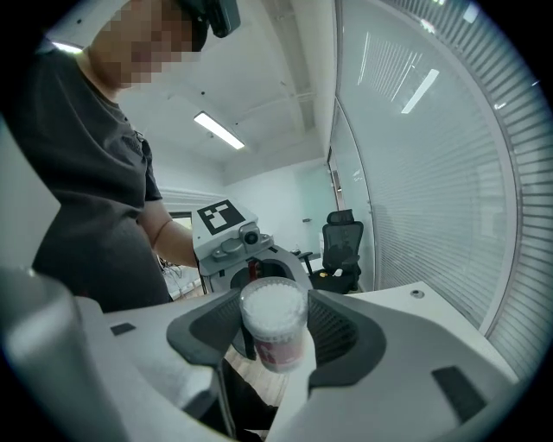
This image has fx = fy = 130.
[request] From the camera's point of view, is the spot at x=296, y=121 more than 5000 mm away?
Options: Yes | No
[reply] No
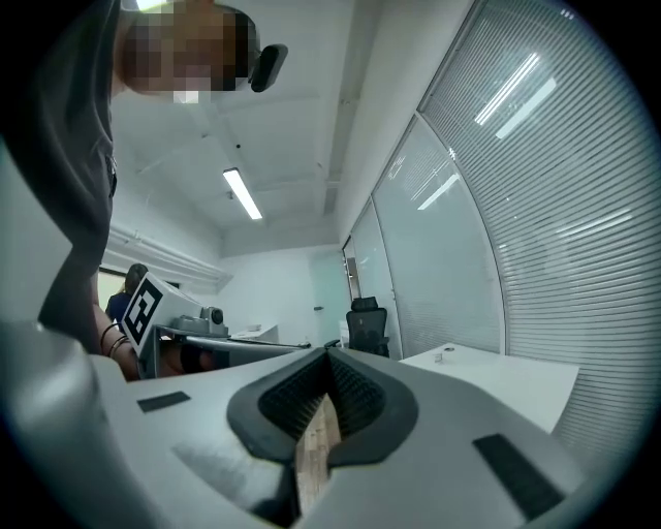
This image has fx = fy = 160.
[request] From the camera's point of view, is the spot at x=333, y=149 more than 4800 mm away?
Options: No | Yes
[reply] No
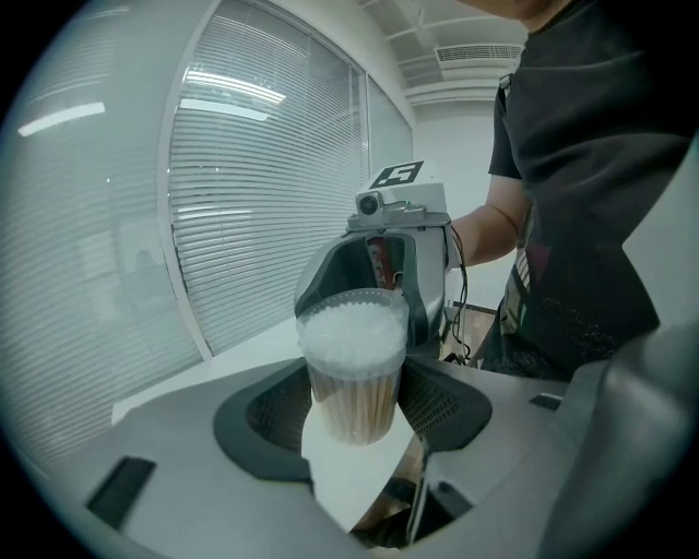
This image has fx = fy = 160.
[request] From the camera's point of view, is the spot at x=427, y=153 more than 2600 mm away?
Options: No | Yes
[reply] No
